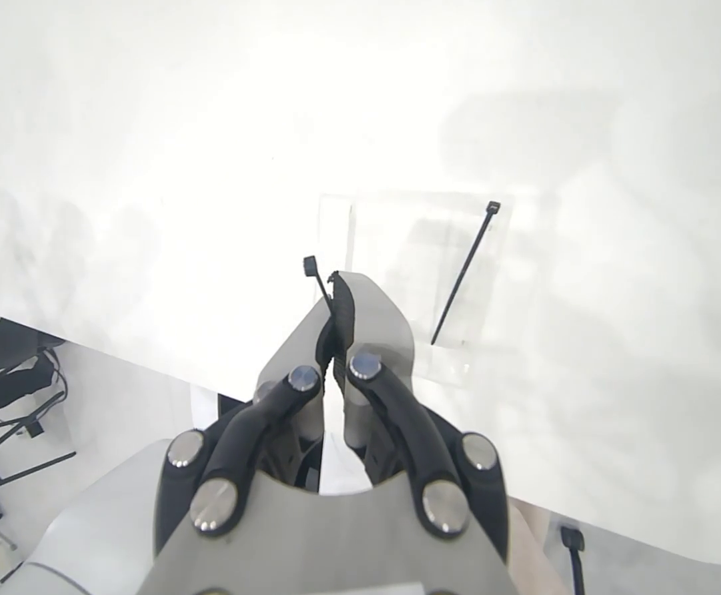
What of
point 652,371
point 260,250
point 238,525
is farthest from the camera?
point 260,250

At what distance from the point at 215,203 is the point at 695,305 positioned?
11.63 inches

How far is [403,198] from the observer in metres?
0.184

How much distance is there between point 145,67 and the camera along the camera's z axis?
216mm

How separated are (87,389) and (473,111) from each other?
8.110ft

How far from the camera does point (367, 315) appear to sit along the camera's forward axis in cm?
10.1

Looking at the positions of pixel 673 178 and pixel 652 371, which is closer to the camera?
pixel 673 178

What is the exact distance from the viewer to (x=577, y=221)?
6.38 inches

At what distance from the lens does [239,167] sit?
0.700ft

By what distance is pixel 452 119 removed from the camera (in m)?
0.166

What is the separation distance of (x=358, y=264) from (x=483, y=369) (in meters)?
0.105

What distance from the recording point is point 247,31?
18.6 cm

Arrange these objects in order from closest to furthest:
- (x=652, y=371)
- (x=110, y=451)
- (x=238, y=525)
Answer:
(x=238, y=525), (x=652, y=371), (x=110, y=451)

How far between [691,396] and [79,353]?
7.899ft

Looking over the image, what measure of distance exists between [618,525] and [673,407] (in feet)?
0.288

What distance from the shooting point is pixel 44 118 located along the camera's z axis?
0.264m

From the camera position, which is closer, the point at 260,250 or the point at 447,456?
the point at 447,456

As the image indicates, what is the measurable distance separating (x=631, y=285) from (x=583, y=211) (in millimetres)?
45

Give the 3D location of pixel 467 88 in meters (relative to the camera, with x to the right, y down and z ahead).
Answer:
(0.055, -0.108, 0.160)

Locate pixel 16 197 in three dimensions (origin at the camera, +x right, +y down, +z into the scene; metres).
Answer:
(-0.395, -0.115, 0.311)

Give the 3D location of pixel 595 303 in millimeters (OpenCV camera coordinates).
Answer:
(125, 3, 170)

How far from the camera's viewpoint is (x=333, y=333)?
11.0 centimetres

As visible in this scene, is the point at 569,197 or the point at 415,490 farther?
the point at 569,197
